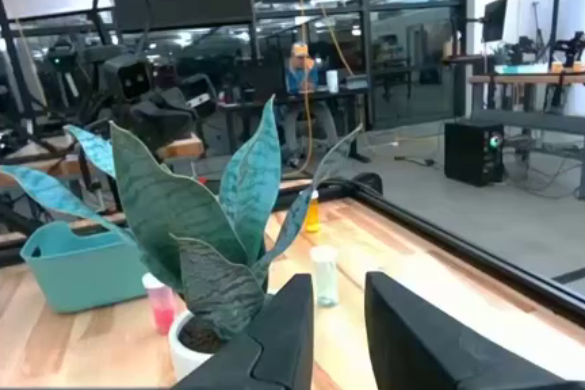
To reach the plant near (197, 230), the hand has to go left.
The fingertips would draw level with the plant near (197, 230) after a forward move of 12.9 centimeters.
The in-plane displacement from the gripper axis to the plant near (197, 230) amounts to 6.9 centimeters left and 3.5 centimeters down.
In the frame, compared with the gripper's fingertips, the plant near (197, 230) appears higher.
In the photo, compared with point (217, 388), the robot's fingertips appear higher.
